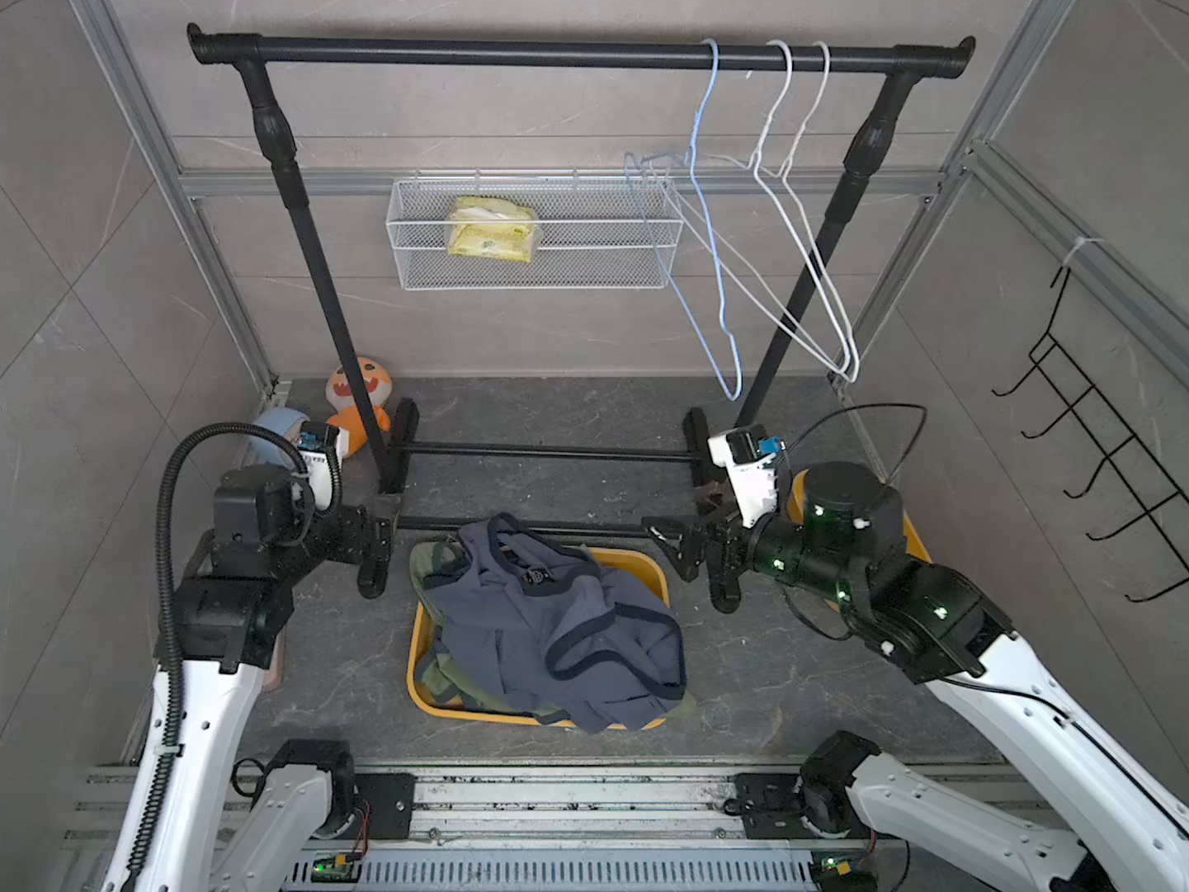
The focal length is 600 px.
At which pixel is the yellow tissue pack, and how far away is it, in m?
(481, 226), 0.879 m
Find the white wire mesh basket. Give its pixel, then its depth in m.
(464, 234), 0.883 m
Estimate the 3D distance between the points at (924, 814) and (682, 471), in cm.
60.2
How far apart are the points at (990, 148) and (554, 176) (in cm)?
63.1
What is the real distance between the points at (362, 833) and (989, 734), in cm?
66.4
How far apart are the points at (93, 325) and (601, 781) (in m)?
0.893
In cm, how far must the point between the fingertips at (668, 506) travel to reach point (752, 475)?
12.1
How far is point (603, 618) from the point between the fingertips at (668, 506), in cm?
15.5
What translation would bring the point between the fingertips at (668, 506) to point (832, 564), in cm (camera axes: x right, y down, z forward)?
10.5, 3.1, -14.8
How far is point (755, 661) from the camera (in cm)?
87.6
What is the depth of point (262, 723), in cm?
82.2
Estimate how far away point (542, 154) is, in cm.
91.5
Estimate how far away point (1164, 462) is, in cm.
64.8
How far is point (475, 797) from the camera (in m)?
0.768
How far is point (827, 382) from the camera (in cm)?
126.8
